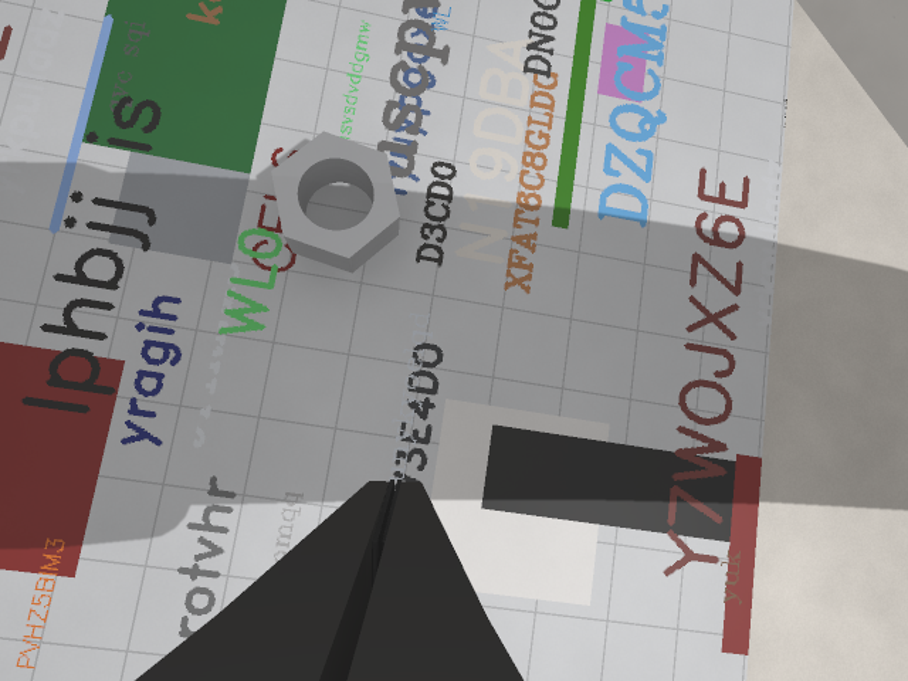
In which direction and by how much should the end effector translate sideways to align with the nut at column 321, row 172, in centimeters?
3.1 left
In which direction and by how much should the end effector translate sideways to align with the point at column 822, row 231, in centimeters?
16.7 right
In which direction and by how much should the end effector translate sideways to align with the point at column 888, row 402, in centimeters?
19.0 right
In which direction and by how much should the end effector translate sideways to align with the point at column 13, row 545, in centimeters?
12.7 left
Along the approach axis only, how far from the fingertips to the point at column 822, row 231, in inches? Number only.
4.2
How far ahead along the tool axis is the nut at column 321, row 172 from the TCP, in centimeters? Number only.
7.5
